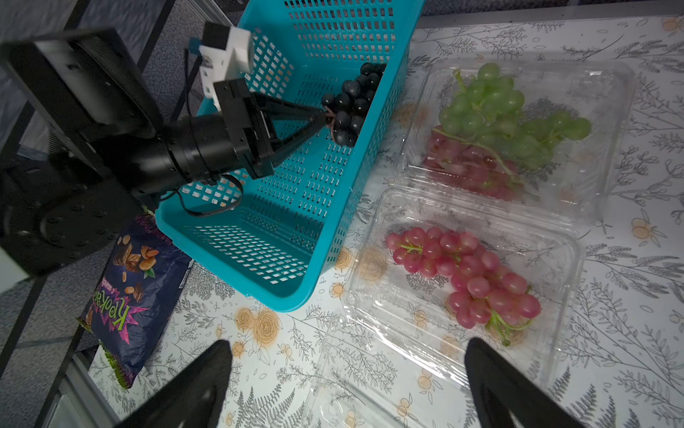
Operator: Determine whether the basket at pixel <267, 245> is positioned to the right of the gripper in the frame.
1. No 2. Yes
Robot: 1
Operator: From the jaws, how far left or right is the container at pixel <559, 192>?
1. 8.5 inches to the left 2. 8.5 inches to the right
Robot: 2
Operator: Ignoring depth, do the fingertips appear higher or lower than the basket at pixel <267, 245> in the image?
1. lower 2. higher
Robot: 1
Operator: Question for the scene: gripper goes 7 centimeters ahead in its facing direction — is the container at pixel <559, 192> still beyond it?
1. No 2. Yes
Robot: 2
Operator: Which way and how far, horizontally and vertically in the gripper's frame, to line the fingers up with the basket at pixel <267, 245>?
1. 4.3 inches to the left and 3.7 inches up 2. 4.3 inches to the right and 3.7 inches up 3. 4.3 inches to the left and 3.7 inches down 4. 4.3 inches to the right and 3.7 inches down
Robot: 3
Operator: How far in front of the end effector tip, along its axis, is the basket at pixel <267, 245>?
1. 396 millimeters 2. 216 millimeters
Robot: 2
